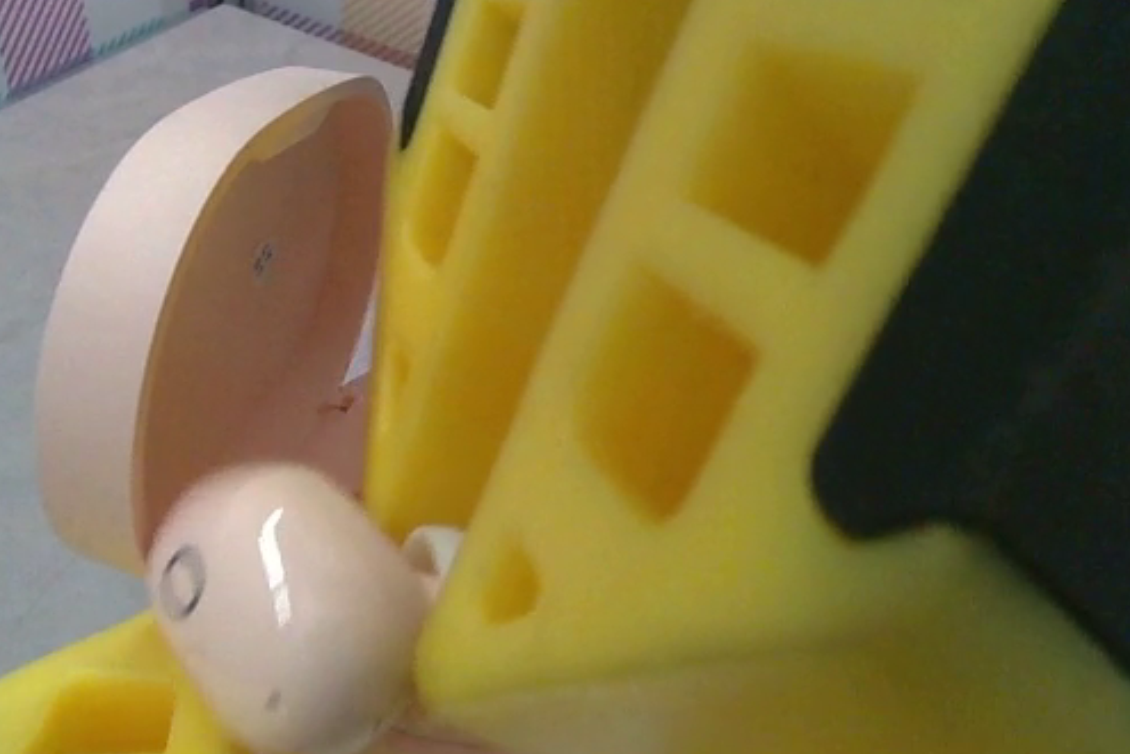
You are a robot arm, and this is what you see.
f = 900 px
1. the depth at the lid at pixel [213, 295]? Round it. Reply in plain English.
About 0.07 m.
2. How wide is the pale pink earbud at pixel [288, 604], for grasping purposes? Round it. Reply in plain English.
About 0.02 m across.
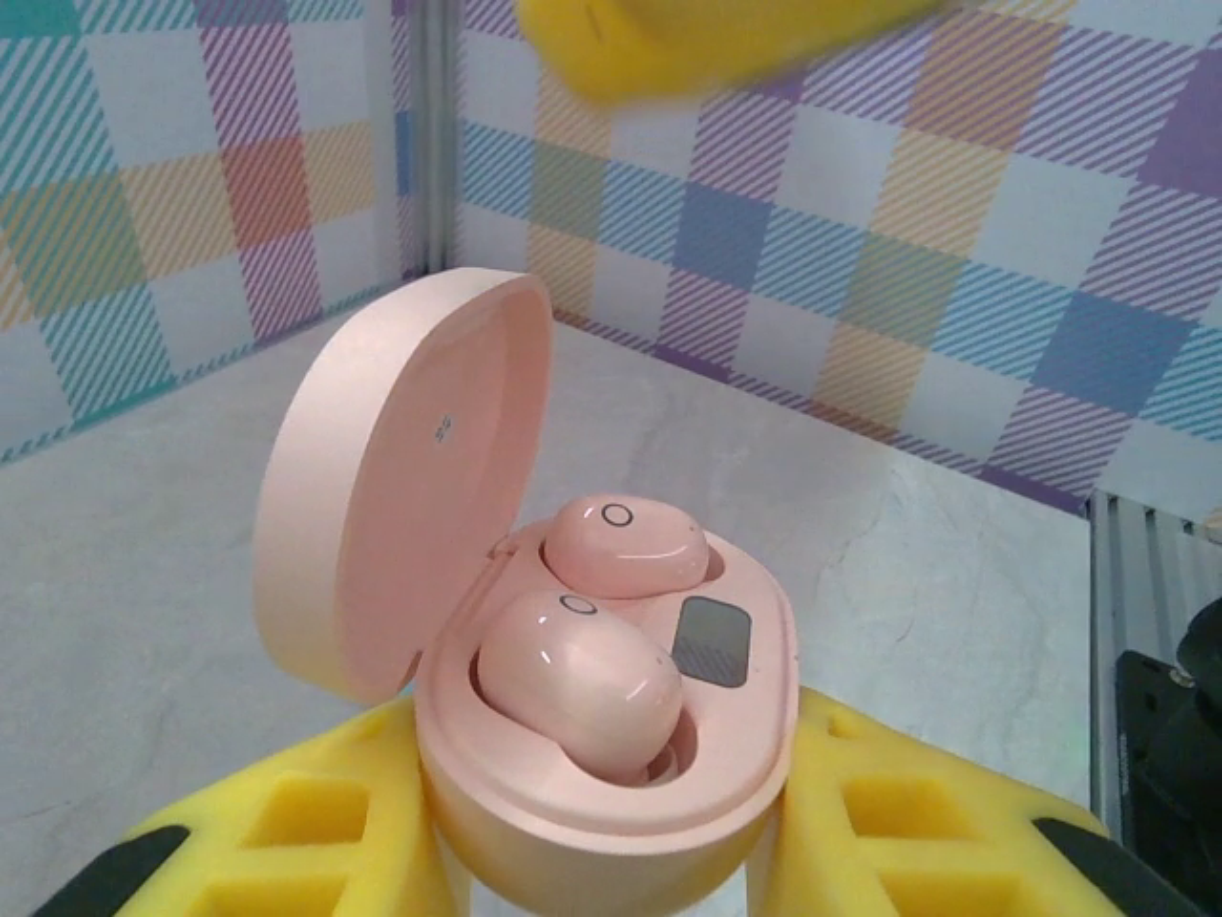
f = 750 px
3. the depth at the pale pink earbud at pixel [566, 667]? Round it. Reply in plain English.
About 0.07 m.
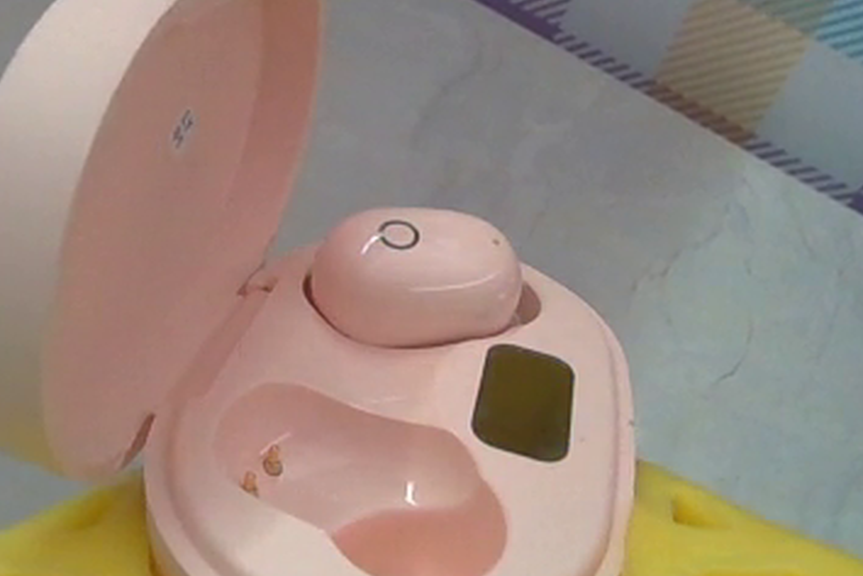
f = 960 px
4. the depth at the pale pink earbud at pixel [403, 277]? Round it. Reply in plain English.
About 0.09 m.
